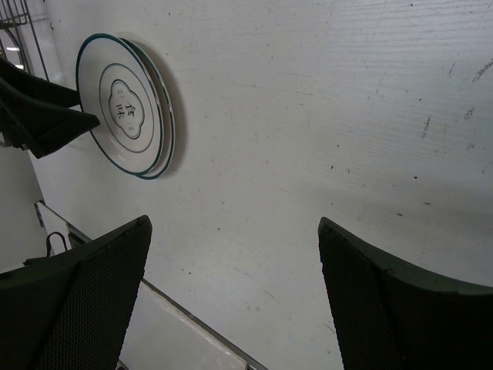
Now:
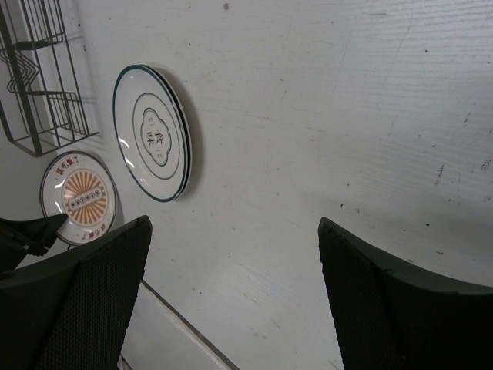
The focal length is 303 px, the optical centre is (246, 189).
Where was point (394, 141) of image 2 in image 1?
[382, 98]
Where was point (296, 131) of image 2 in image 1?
[284, 96]
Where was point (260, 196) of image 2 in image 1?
[249, 167]
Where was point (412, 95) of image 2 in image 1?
[399, 51]
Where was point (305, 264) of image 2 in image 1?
[297, 231]
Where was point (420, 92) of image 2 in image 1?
[406, 47]
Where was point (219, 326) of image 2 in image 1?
[210, 304]
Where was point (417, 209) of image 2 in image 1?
[406, 163]
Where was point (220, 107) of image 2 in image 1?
[205, 78]
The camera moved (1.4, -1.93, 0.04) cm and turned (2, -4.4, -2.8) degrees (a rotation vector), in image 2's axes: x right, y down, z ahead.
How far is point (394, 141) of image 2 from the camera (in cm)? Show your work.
Match in image 1: (382, 98)
Lens distortion: small
Without the rotation = (382, 98) rotated by (-2, 4.4, 2.8) degrees = (414, 114)
Shift in y = 114 - 141 = -27 px
Pixels from centre = 114 - 189 = -75 px
Depth = (focal length * move down - pixels from centre * move ahead) / shift = (303 * (-1.93) - (-75) * 0.04) / (-27) = (-584.79 - (-3)) / (-27) = -581.79 / (-27) = 21.5 cm
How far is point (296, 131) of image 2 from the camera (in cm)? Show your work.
Match in image 1: (284, 96)
Lens distortion: small
Without the rotation = (284, 96) rotated by (-2, 4.4, 2.8) degrees = (312, 109)
Shift in y = 109 - 131 = -22 px
Pixels from centre = 109 - 189 = -80 px
Depth = (focal length * move down - pixels from centre * move ahead) / shift = (303 * (-1.93) - (-80) * 0.04) / (-22) = (-584.79 - (-3.2)) / (-22) = -581.59 / (-22) = 26.4 cm
